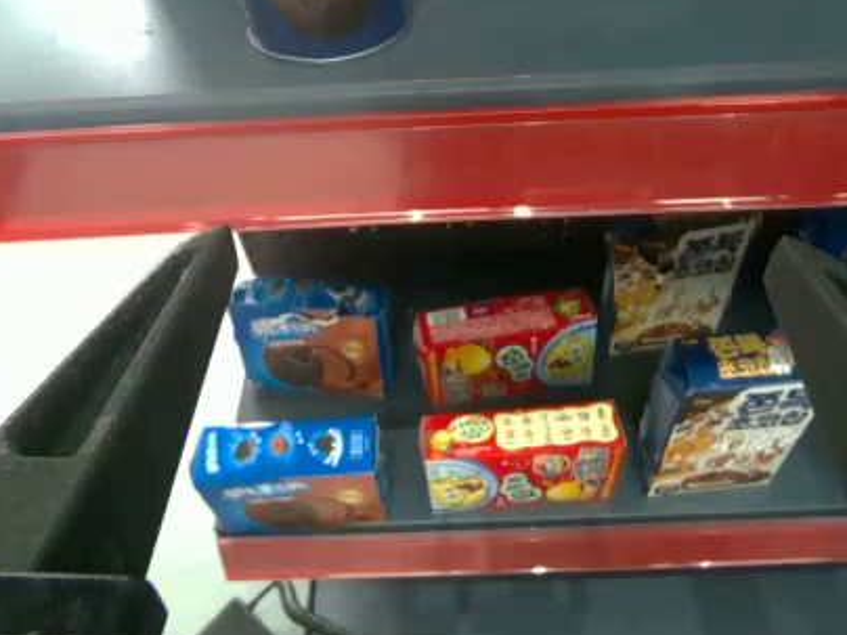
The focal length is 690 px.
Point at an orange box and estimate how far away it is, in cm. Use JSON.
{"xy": [510, 457], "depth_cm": 51.0}
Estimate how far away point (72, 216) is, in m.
0.26
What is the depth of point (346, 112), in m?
0.25
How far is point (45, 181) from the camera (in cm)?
25.3
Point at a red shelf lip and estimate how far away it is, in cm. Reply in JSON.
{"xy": [774, 149], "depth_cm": 24.8}
